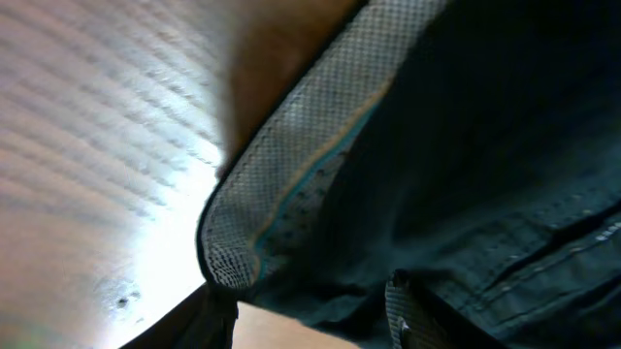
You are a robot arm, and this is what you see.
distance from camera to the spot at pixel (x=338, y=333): 13.7 centimeters
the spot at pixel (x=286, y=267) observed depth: 11.7 centimeters
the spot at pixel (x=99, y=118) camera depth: 8.8 centimeters
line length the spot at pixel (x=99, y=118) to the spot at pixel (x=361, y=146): 7.6 centimeters
